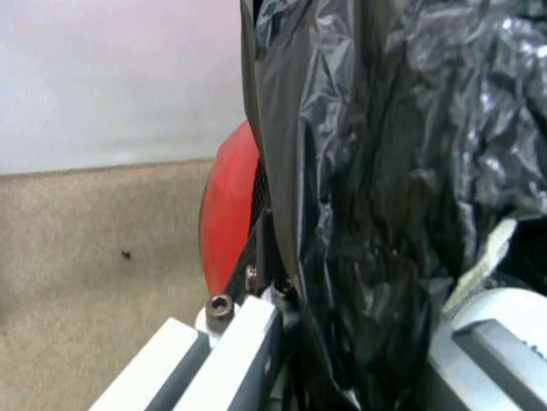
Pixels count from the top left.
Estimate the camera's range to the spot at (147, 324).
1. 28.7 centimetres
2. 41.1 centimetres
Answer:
2. 41.1 centimetres
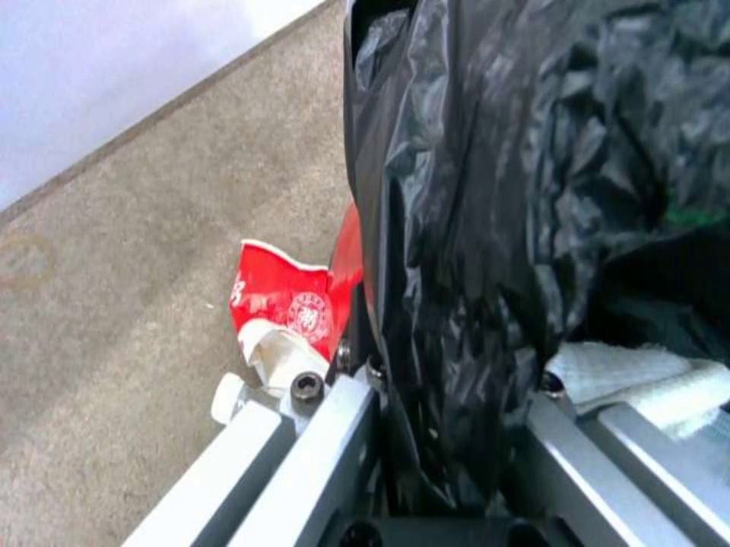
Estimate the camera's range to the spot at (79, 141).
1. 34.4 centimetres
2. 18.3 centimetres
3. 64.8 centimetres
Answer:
1. 34.4 centimetres
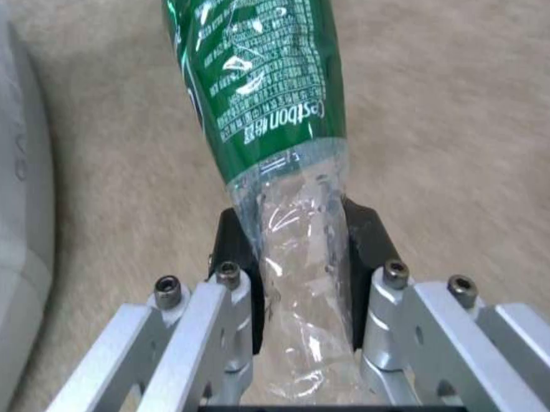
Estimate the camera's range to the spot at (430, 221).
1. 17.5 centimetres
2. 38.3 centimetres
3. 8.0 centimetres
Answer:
2. 38.3 centimetres
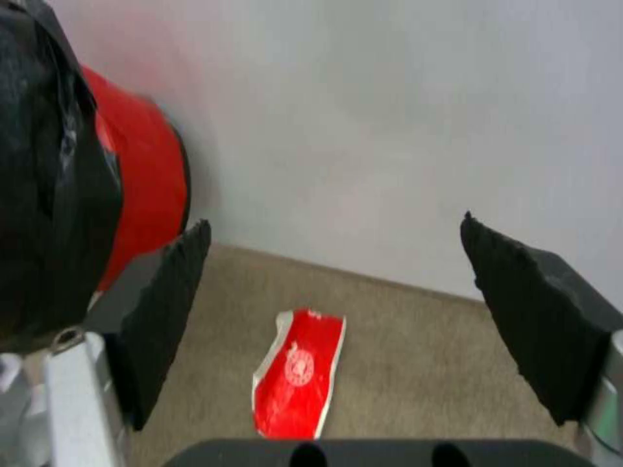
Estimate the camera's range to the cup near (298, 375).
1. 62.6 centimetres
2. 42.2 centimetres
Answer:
2. 42.2 centimetres
